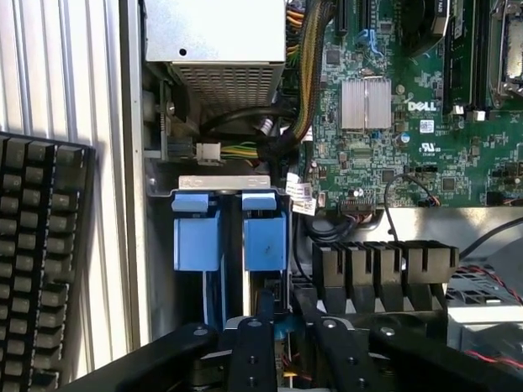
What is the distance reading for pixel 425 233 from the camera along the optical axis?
0.324 metres

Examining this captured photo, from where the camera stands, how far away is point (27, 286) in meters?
0.284

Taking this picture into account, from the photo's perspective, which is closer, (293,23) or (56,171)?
(293,23)

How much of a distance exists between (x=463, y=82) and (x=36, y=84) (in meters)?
0.384

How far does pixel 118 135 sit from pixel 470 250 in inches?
13.25

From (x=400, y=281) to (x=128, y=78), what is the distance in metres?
0.215

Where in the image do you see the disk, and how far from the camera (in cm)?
(265,236), 16.5 cm

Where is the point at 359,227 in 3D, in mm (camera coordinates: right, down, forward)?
(96, 31, 322)

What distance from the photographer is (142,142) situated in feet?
0.482

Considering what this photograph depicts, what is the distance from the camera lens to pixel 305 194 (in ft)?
0.787

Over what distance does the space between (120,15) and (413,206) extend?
0.910ft

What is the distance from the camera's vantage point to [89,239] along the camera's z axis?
32.0cm

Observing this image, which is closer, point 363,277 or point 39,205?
point 363,277

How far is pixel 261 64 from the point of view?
0.151 metres

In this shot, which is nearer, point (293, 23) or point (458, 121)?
point (293, 23)

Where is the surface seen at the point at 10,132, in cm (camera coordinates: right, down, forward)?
(-23.9, -6.1, 30.9)

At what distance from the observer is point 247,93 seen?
0.205 meters

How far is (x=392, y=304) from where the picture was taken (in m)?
0.231
